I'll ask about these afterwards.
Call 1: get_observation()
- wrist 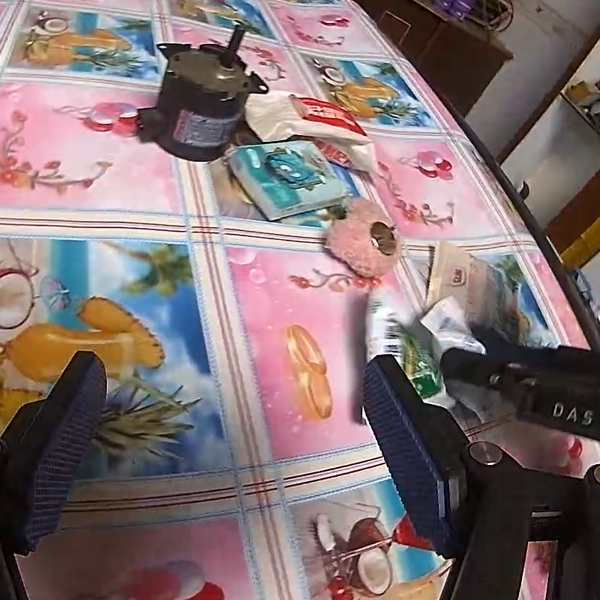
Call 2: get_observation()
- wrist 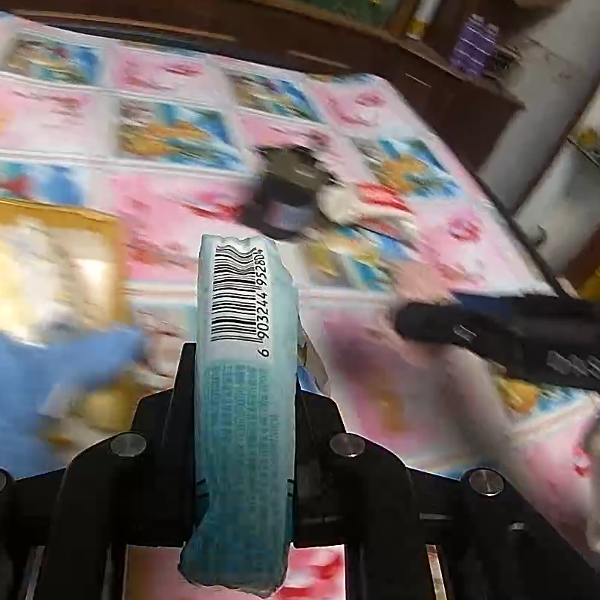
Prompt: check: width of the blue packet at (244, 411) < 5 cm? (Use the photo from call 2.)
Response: Yes.

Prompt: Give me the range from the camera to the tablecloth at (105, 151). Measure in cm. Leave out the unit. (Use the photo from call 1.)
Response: 27.4

